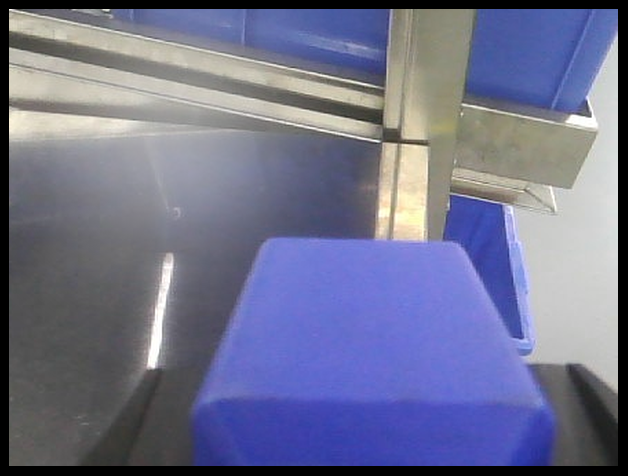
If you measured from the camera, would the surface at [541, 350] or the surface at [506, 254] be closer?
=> surface at [506, 254]
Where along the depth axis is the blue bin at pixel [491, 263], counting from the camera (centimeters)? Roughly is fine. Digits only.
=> 114
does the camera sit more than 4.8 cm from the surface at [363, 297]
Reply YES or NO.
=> YES.
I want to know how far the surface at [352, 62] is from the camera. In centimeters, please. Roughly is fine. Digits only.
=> 63
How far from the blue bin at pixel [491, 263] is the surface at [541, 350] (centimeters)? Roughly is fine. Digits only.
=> 37
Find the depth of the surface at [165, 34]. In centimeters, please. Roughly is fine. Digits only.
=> 63
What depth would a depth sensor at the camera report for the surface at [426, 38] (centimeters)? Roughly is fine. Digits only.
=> 53
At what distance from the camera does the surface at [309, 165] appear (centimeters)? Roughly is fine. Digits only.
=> 56
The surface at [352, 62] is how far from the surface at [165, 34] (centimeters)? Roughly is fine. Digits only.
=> 17
